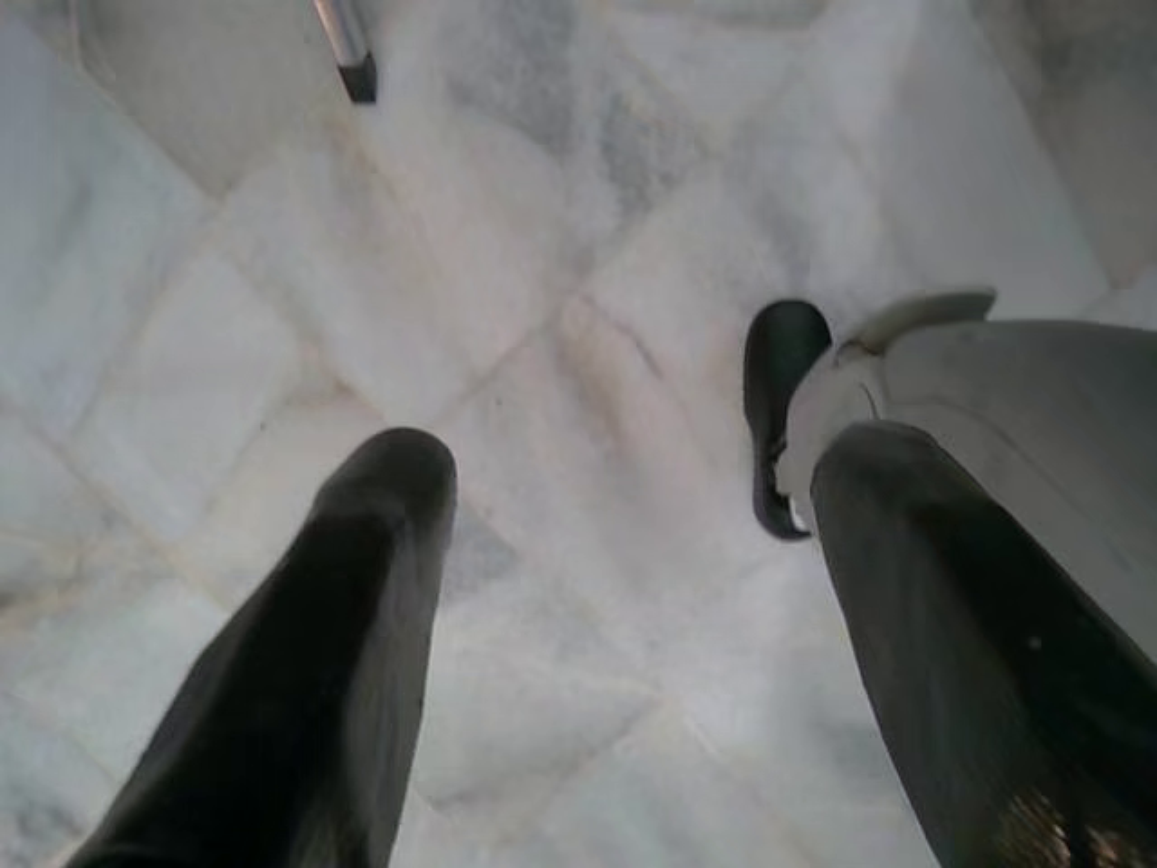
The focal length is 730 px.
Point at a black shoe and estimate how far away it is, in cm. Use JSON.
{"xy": [789, 335], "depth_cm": 56.2}
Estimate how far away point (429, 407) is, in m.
0.628
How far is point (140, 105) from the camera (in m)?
0.604
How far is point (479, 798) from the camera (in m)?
0.688
